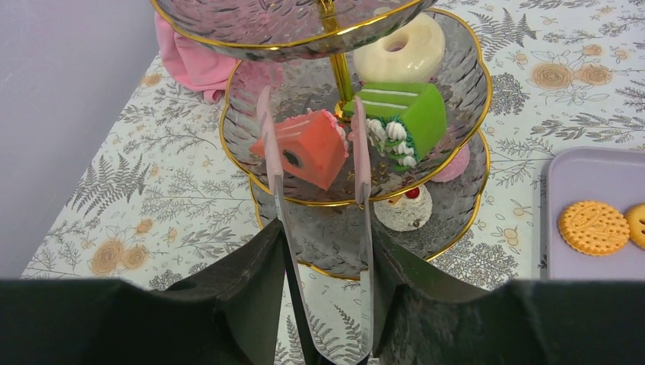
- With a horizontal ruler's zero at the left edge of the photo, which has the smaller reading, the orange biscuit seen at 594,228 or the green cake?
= the green cake
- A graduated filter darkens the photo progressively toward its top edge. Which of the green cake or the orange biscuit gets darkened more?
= the green cake
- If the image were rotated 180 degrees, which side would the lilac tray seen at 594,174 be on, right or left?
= left
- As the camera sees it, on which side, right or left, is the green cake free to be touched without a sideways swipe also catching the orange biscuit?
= left
